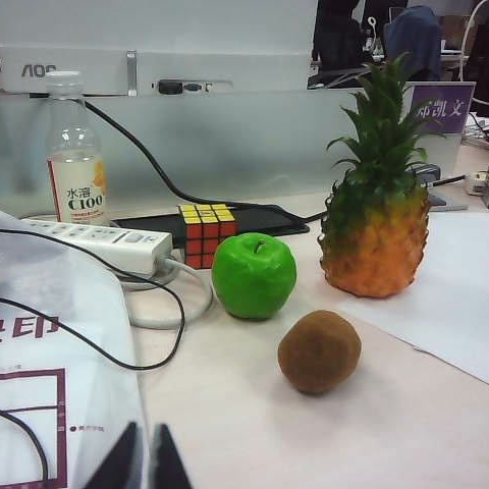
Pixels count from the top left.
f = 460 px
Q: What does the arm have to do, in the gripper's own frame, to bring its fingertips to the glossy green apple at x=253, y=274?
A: right 5.8cm, down 13.6cm and forward 27.2cm
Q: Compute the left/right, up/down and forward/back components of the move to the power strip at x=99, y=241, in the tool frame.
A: left 9.3cm, down 15.4cm and forward 36.3cm
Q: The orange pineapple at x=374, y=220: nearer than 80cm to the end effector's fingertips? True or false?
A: true
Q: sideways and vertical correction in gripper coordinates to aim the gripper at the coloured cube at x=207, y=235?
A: right 2.1cm and down 15.6cm
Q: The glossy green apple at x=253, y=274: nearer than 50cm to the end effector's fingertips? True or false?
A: true
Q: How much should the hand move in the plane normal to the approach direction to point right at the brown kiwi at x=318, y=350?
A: right 9.5cm and down 14.2cm
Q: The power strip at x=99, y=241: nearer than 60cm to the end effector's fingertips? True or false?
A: true
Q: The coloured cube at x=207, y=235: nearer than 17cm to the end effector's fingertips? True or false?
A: false
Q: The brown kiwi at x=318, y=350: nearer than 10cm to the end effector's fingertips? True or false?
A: false
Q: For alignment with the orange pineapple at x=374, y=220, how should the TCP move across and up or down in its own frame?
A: right 17.1cm and down 10.6cm
